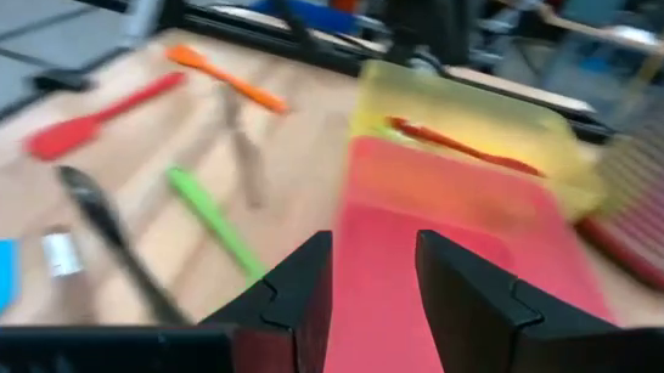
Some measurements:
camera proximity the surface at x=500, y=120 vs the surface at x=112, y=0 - The surface at x=500, y=120.
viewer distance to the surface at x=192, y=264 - 298 millimetres.
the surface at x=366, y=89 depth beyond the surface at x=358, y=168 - 146 millimetres.
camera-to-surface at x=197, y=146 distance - 409 millimetres.
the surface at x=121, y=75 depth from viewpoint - 485 millimetres.
